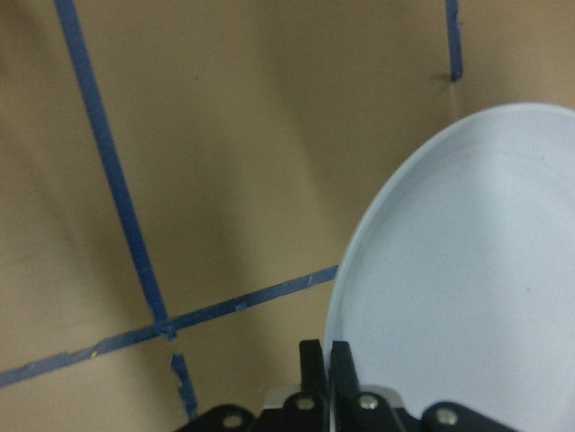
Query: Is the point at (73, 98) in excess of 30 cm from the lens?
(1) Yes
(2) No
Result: 2
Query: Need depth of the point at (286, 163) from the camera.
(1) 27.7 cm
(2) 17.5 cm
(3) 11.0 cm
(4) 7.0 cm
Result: 1
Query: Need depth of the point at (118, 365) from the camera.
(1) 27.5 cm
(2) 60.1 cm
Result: 1
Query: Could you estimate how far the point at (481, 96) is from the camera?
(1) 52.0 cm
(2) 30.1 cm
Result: 2
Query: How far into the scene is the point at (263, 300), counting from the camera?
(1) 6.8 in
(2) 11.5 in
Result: 2
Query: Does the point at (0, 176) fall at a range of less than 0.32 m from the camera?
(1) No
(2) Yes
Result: 2
